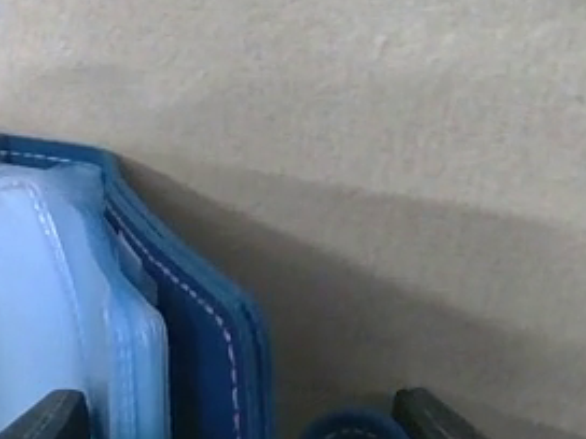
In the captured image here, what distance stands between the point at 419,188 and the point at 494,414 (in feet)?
0.122

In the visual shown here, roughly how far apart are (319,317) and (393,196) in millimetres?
25

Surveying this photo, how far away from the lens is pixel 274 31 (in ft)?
0.474

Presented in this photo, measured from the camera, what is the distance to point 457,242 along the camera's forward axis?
0.459ft

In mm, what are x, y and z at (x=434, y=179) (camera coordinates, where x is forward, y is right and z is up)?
(139, 20, 6)

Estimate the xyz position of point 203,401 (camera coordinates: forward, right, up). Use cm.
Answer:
(12.4, -1.2, -2.5)

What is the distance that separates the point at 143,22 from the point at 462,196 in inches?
2.33

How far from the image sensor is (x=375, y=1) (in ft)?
0.447

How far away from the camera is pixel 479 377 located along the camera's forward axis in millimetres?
144

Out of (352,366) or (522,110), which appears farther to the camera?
(352,366)

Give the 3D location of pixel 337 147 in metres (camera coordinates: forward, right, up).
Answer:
(0.145, 0.007, 0.011)

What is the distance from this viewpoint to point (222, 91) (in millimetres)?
152

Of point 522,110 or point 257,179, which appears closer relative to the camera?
point 522,110

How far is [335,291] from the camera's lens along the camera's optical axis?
0.497 ft

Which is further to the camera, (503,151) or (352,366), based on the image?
(352,366)

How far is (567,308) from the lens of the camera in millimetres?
135

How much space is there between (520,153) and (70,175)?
71 millimetres

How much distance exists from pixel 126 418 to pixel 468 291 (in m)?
0.054

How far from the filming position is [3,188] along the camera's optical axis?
15.5 centimetres

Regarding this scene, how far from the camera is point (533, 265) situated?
135 millimetres

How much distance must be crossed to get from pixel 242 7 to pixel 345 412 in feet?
0.214
